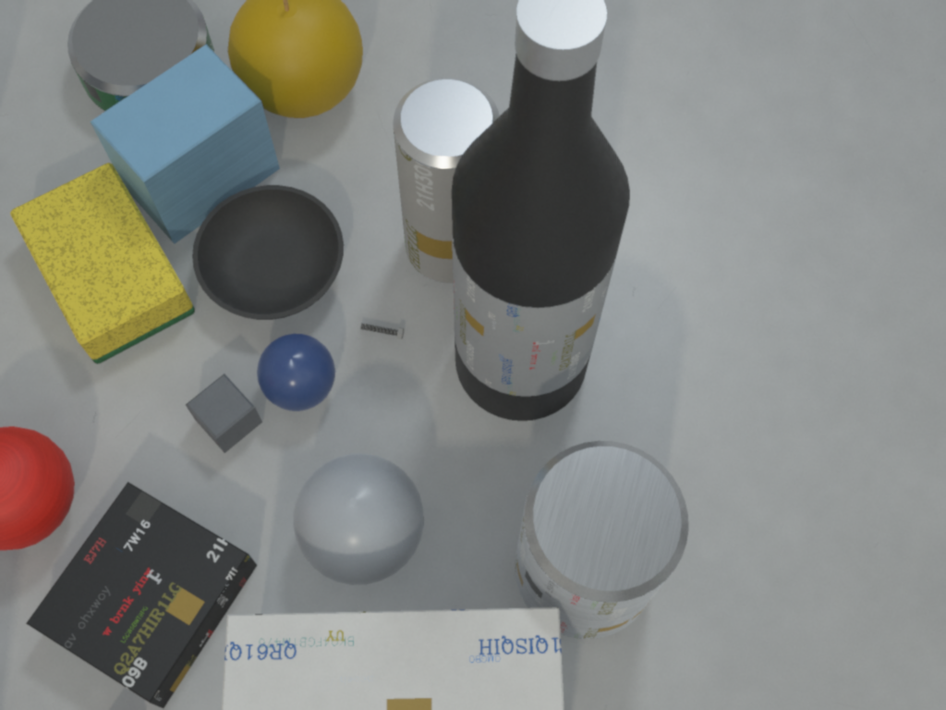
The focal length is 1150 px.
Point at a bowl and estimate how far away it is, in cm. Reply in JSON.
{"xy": [268, 252], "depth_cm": 68.1}
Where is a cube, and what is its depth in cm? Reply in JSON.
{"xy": [224, 412], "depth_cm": 61.8}
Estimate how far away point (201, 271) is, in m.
0.659
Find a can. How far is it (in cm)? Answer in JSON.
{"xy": [600, 536], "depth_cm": 50.9}
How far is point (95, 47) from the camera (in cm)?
70.0
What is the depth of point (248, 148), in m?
0.667
